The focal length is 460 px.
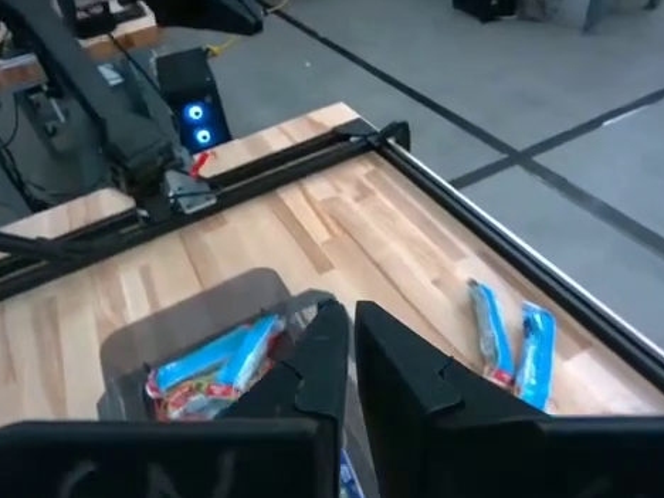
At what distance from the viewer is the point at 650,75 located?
8.351 feet

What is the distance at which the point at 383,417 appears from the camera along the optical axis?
8.2 centimetres

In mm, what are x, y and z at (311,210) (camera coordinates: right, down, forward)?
(-31, -58, 694)

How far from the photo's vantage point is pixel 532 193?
6.404 feet

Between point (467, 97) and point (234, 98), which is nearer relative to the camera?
point (467, 97)

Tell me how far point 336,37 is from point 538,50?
4.532 feet

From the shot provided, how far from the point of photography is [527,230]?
70.78 inches

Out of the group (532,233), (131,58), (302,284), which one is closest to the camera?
(302,284)

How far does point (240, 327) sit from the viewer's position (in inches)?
21.00

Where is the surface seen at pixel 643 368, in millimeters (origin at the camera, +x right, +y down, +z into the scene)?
(303, 116, 459)

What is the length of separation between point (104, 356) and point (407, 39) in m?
3.281

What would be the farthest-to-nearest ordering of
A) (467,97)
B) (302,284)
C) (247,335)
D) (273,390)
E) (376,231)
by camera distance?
(467,97) → (376,231) → (302,284) → (247,335) → (273,390)

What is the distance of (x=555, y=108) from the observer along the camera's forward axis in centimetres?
240.8

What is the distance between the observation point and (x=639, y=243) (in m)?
1.706

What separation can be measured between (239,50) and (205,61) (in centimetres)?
154.6

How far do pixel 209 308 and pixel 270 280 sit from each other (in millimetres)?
74

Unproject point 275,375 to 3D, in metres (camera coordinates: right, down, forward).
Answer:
(-0.008, 0.019, 0.070)

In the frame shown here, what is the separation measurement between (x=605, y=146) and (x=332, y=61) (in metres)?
1.762

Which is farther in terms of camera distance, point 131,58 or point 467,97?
point 467,97

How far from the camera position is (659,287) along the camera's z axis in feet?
5.122

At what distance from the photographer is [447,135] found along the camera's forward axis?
2.320 m

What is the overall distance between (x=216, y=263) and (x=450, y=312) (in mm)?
317

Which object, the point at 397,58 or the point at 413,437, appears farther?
the point at 397,58
